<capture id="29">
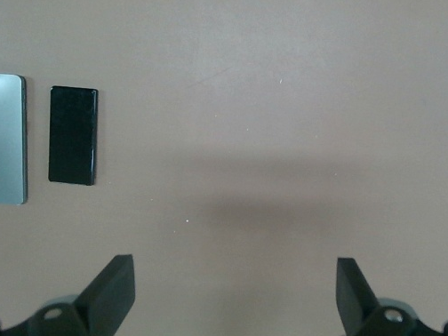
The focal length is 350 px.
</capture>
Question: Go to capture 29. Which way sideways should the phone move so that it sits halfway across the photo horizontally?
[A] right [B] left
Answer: A

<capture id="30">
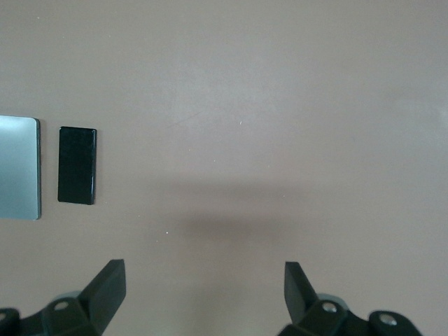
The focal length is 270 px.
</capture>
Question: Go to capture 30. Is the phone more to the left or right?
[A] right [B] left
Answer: B

